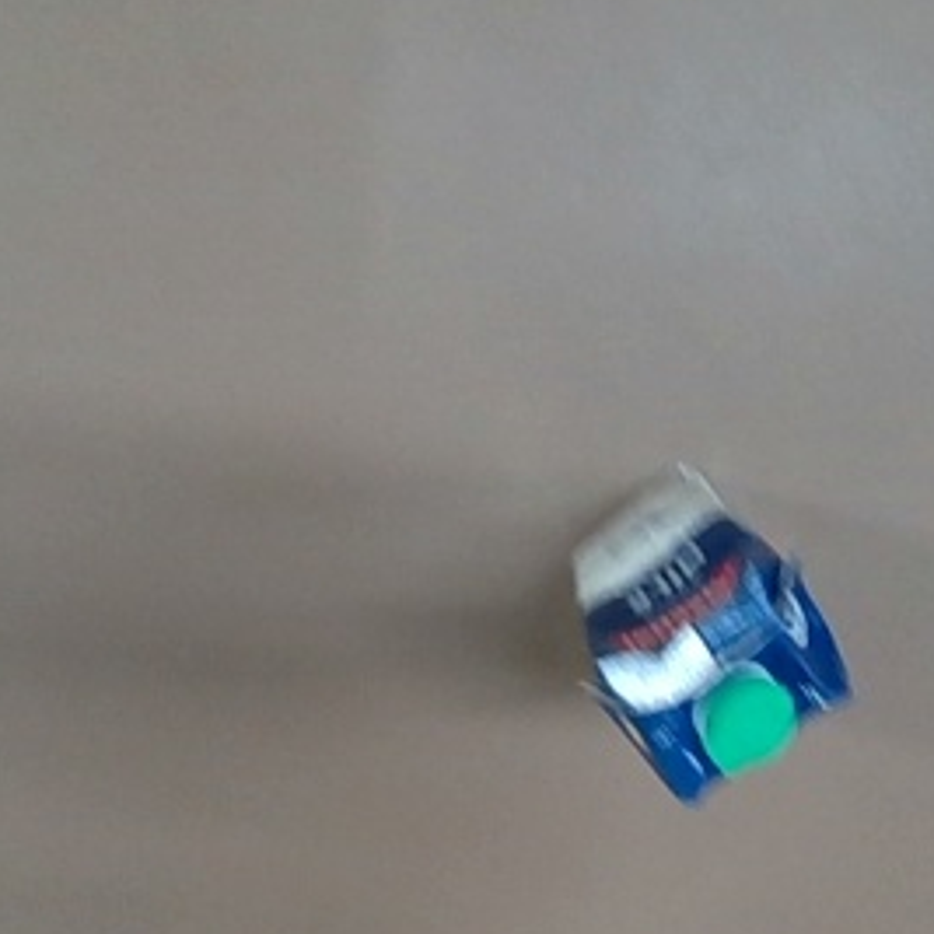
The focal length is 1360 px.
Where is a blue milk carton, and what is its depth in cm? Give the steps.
Pixel: (715, 655)
Edges: (607, 705), (791, 559)
Size in pixels = √((791 - 607)² + (705 - 559)²) = 235 px
Real size ≈ 8.3 cm
Depth = focal length · real size / size in pixels = 1360 · 8.3 / 235 = 48.0 cm
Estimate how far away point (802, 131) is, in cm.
60.7
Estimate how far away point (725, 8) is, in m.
0.60
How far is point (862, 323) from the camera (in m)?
0.63
